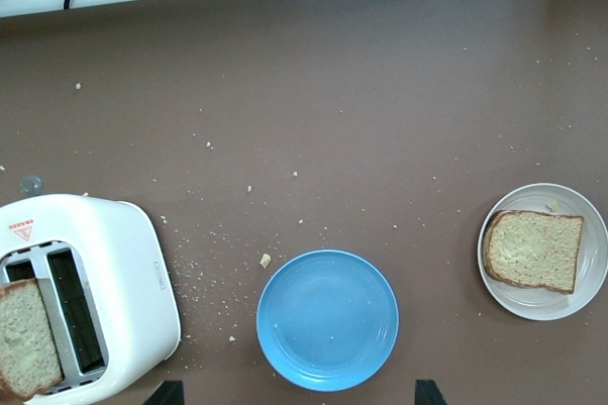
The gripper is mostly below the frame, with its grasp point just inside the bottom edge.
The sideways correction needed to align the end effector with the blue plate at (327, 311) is 1.3 centimetres to the right.
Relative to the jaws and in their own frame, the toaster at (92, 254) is 22.7 centimetres to the left, 2.8 centimetres up and 23.4 centimetres forward.
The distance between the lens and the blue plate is 56.2 centimetres.
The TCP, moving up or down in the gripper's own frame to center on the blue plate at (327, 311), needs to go 7.4 centimetres down.
